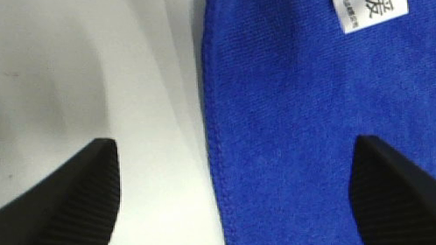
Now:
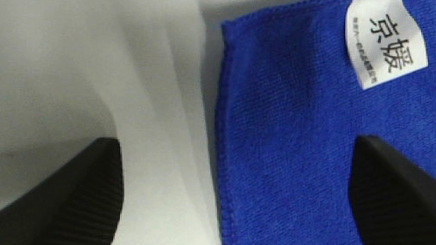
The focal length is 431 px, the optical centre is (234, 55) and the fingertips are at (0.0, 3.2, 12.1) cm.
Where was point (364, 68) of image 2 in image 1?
[346, 13]
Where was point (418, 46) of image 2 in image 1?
out of view
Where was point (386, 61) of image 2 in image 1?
[367, 7]
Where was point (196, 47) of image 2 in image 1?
out of view
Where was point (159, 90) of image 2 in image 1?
[150, 23]
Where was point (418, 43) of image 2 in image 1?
out of view
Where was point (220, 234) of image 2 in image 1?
[208, 163]
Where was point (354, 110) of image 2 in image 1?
[337, 56]
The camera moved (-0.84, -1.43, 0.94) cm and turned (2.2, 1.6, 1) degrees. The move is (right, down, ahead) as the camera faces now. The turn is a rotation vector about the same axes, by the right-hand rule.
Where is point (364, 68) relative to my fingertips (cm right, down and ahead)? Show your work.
In image 1: (346, 13)
Lens distortion: small
Without the rotation = (346, 13) rotated by (-2.2, -1.6, -1) degrees = (332, 28)
Disparity in y = 28 - 68 = -40 px
Pixels from centre = 28 - 55 = -27 px
Depth = (focal length * move down - pixels from centre * move ahead) / disparity = (431 * (-1.43) - (-27) * 0.94) / (-40) = (-616.33 - (-25.38)) / (-40) = -590.95 / (-40) = 14.8 cm
Right of the camera = (x - centre x) * depth / focal length = (364 - 234) * 14.8 / 431 = 4.5 cm
Down from the camera = (y - centre y) * depth / focal length = (68 - 55) * 14.8 / 431 = 0.4 cm
Offset = (right, down, depth) - fingertips = (4.5, 0.4, 14.8) - (0.0, 3.2, 12.1) = (4.5, -2.8, 2.7) cm
Would the fingertips close on that exact spot? no
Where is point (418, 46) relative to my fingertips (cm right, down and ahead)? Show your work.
In image 1: out of view, so can't triangulate
Depth by eye: about 15.2 cm
Right of the camera = (x - centre x) * depth / focal length = (418 - 234) * 15.2 / 431 = 6.5 cm
Down from the camera = (y - centre y) * depth / focal length = (46 - 55) * 15.2 / 431 = -0.3 cm
Offset = (right, down, depth) - fingertips = (6.5, -0.3, 15.2) - (0.0, 3.2, 12.1) = (6.5, -3.5, 3.1) cm
Would the fingertips close on that exact spot? no
